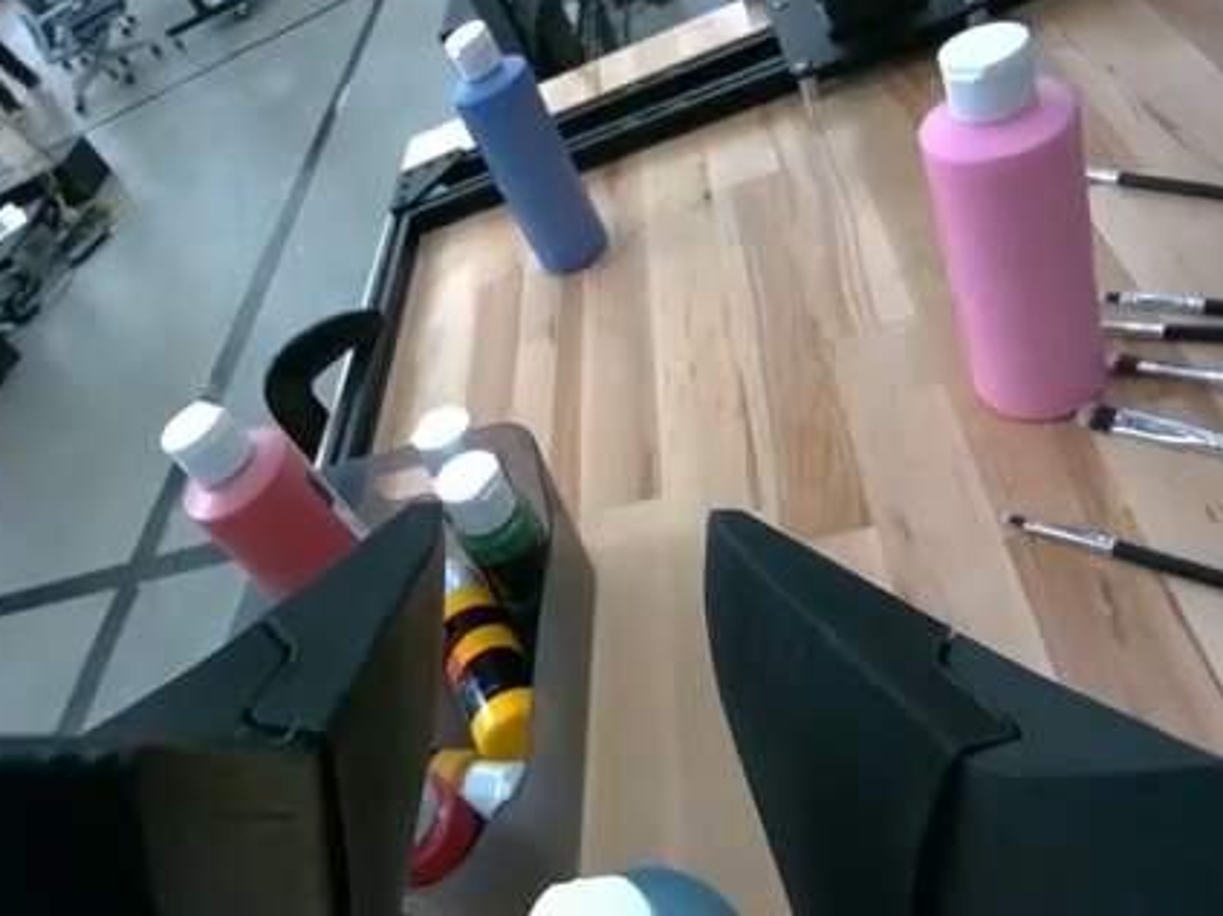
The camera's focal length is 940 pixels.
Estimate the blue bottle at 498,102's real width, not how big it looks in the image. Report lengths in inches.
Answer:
Around 1.9 in
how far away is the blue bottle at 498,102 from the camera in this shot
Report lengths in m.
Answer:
Around 0.549 m
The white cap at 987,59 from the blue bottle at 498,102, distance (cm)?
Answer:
Around 30.2 cm
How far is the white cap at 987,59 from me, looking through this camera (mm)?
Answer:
Around 300 mm
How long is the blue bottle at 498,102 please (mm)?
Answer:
Around 168 mm
